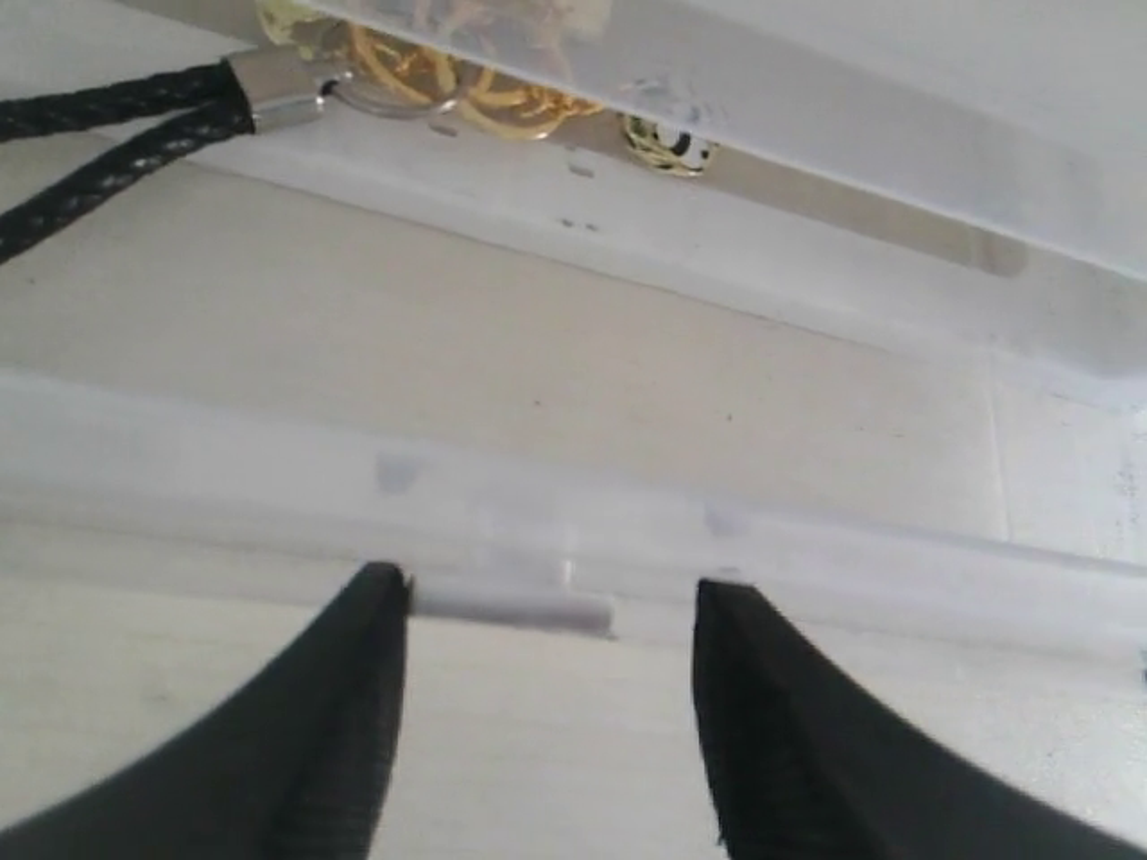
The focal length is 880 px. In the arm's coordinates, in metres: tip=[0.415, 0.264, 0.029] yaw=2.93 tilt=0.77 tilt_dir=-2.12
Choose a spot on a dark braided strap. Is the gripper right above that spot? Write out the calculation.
Dark braided strap: pixel (140, 158)
Where the gripper would land: (492, 649)
Gap right in the image ≈ -0.069 m
Gap up in the image ≈ 0.080 m
Image right, in the arm's axes = (cos(yaw), sin(yaw)) = (cos(2.93), sin(2.93)) = (-0.978, 0.210)
Image up, in the arm's axes = (-sin(yaw), cos(yaw)) = (-0.210, -0.978)
Move = gap right × image right + gap up × image up = -0.069 × (-0.978, 0.210) + 0.080 × (-0.210, -0.978) = (0.051, -0.093) m
New position = tip + move = (0.415, 0.264) + (0.051, -0.093) = (0.466, 0.171) m
Length of the move = √(0.051² + (-0.093)²) = 0.106 m
Lined up (within 0.02 m)? 0.106 ≥ 0.02, so no
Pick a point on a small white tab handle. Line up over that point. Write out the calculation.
Small white tab handle: pixel (511, 611)
Where the gripper would land: (492, 649)
Gap right in the image ≈ 0.004 m
Gap up in the image ≈ 0.007 m
Image right, in the arm's axes = (cos(yaw), sin(yaw)) = (cos(2.93), sin(2.93)) = (-0.978, 0.210)
Image up, in the arm's axes = (-sin(yaw), cos(yaw)) = (-0.210, -0.978)
Move = gap right × image right + gap up × image up = 0.004 × (-0.978, 0.210) + 0.007 × (-0.210, -0.978) = (-0.005, -0.006) m
New position = tip + move = (0.415, 0.264) + (-0.005, -0.006) = (0.410, 0.258) m
Length of the move = √((-0.005)² + (-0.006)²) = 0.008 m
Lined up before moving (within 0.02 m)? 0.008 < 0.02, so yes
